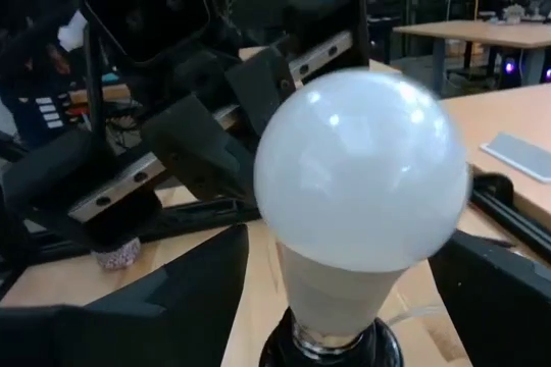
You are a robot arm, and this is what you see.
Side to side, the width of the lightbulb is about 4.8 cm.
The lightbulb is at a depth of 6.8 cm.
